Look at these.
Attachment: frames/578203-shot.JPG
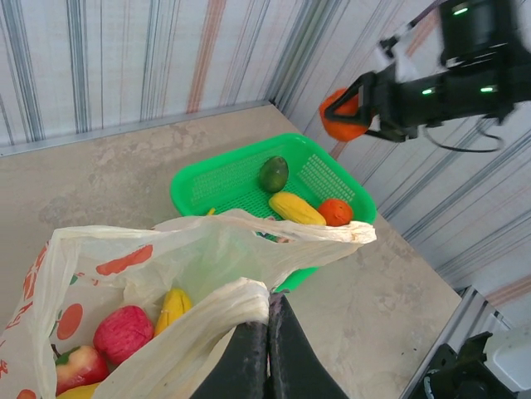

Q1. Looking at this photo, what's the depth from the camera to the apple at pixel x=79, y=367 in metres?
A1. 0.36 metres

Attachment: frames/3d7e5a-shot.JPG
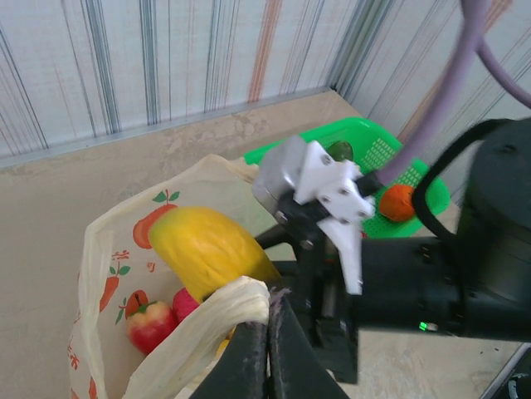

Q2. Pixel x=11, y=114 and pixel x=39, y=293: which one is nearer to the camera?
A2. Pixel x=39, y=293

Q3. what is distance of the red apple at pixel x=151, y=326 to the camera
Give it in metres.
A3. 0.40 metres

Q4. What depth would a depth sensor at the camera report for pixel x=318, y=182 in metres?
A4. 0.14 metres

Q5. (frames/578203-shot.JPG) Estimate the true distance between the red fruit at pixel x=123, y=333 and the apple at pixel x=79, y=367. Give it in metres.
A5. 0.06 metres

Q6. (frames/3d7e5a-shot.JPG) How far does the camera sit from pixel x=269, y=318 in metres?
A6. 0.08 metres

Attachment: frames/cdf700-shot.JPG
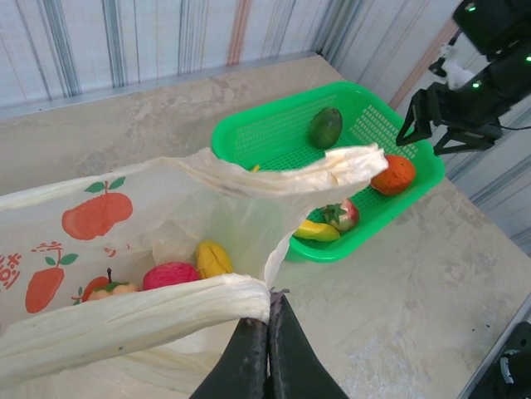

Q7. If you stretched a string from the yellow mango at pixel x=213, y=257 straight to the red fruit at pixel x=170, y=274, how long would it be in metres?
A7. 0.07 metres

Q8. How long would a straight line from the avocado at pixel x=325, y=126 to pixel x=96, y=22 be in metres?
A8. 0.42 metres

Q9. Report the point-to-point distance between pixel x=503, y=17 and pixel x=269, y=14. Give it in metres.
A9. 0.49 metres

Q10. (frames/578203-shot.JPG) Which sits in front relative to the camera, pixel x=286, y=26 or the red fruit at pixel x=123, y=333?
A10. The red fruit at pixel x=123, y=333

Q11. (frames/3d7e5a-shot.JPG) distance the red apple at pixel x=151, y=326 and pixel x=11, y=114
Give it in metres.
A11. 0.43 metres

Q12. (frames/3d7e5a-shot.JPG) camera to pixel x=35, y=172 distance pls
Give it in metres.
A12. 0.56 metres

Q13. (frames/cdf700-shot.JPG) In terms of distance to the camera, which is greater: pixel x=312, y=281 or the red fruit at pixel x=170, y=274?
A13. Pixel x=312, y=281

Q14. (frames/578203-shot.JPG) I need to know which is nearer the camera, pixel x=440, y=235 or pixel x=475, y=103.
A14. Pixel x=475, y=103

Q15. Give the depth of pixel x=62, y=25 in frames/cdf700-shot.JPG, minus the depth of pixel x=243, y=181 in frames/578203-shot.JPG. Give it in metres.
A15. -0.18 metres

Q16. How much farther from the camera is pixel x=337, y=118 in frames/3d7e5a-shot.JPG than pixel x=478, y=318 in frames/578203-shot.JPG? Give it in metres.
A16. 0.14 metres

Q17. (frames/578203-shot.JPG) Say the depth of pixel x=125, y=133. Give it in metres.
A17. 0.68 metres

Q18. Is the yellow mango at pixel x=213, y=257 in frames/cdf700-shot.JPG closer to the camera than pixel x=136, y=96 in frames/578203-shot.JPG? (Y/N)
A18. Y

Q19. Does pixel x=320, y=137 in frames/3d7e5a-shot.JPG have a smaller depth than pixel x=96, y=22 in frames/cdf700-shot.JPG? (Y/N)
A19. N

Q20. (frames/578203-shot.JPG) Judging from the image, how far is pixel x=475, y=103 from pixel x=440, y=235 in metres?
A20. 0.52 metres

